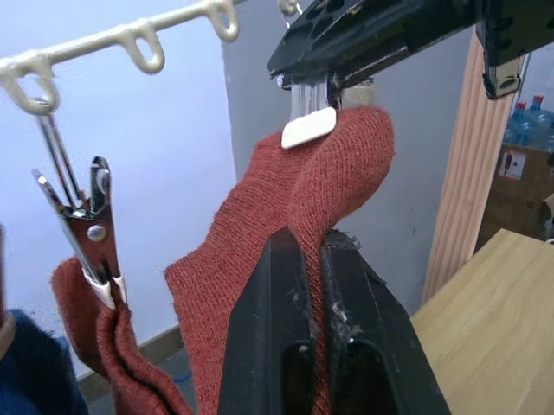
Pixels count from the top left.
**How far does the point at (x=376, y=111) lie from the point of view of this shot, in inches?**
4.3 inches.

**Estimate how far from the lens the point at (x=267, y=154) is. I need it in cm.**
12.9 centimetres.

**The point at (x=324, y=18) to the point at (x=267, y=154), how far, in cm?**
5.0 centimetres.

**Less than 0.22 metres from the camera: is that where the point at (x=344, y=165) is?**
Yes.

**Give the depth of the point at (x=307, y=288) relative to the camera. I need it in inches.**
2.7 inches.

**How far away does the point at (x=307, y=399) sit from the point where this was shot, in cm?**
6.0 centimetres.

